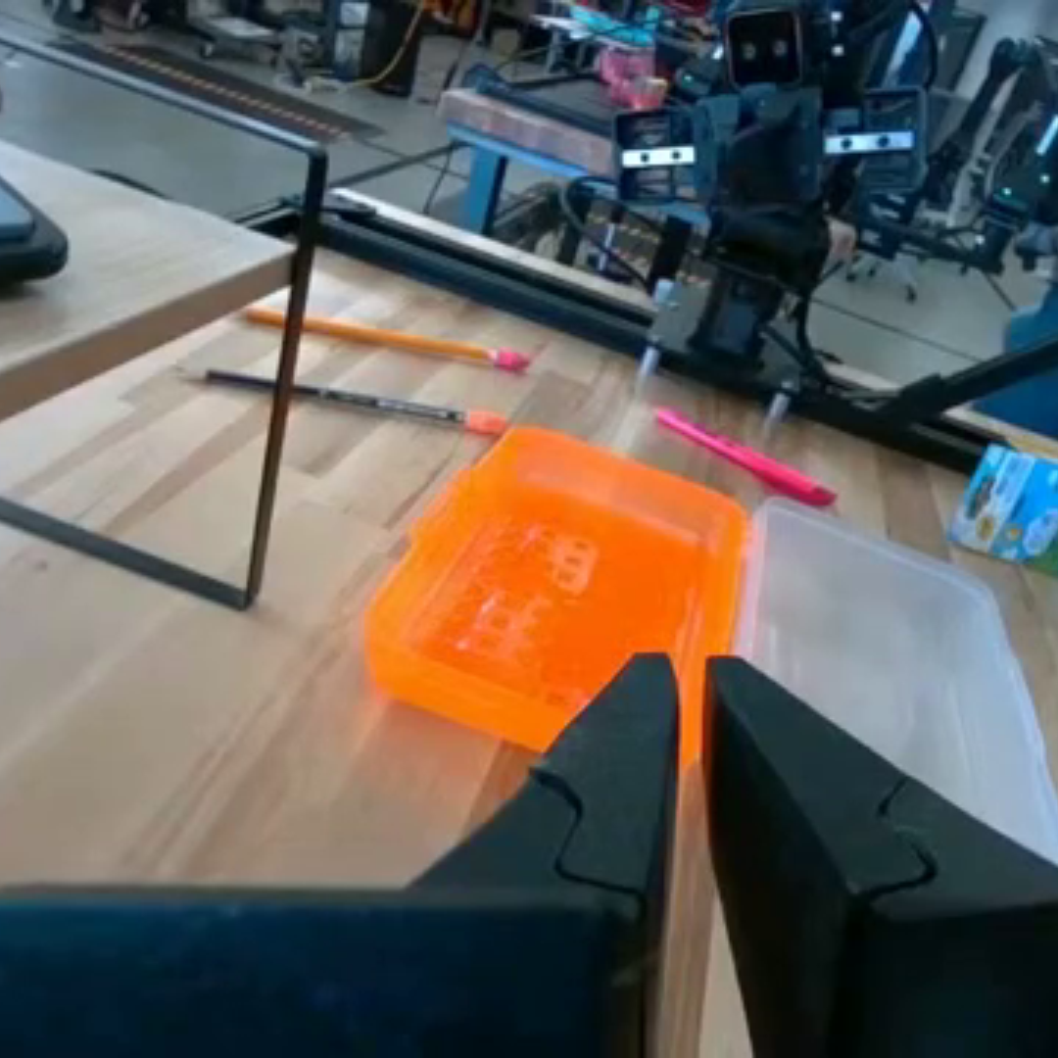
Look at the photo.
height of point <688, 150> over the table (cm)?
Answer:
16.9 centimeters
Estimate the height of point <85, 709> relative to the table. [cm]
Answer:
0.0 centimeters
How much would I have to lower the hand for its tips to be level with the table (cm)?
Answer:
18.5 centimeters
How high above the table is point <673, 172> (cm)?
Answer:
15.2 centimeters
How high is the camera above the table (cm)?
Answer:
25.2 centimeters
